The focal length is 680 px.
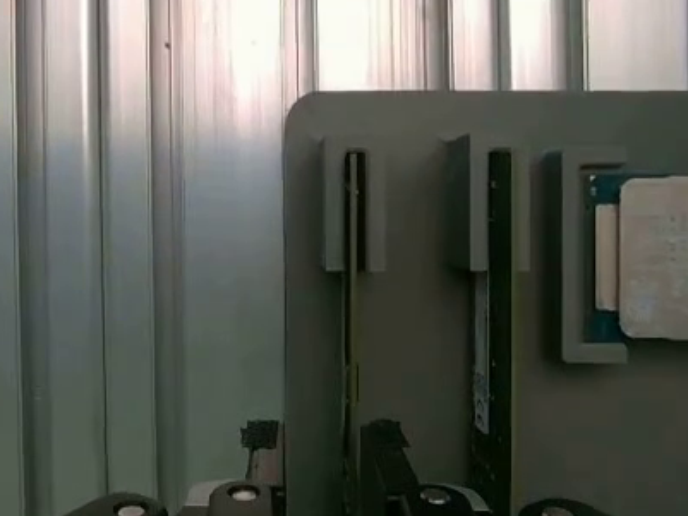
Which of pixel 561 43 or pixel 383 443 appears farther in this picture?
pixel 561 43

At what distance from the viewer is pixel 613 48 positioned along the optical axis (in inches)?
8.02

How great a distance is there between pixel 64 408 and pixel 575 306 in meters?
0.15

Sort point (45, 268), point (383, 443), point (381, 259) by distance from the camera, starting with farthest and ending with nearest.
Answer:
1. point (45, 268)
2. point (381, 259)
3. point (383, 443)

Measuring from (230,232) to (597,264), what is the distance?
0.10 metres

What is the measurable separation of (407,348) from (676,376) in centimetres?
7.6

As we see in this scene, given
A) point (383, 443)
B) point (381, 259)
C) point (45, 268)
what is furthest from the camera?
point (45, 268)

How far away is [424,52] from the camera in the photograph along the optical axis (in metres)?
0.20

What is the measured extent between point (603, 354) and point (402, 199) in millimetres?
67

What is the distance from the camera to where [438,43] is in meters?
0.20

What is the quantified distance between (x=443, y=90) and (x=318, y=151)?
0.139 feet

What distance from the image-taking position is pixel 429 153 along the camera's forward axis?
0.635 ft

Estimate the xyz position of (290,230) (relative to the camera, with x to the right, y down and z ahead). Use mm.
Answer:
(-15, -8, 194)

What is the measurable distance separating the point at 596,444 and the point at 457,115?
100 mm

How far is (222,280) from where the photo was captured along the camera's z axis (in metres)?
0.20

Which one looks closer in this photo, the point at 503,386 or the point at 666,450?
the point at 503,386

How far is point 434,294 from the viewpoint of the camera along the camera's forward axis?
0.20 metres

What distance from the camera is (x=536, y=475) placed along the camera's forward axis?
0.658 feet

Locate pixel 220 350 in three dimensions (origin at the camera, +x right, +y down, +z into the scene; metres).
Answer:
(-0.036, 0.027, 0.196)

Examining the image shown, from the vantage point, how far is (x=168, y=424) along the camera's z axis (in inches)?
7.83

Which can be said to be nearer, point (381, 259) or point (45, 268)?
point (381, 259)

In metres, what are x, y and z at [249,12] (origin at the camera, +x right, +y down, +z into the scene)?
(-0.028, -0.072, 0.193)

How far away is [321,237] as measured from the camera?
192mm
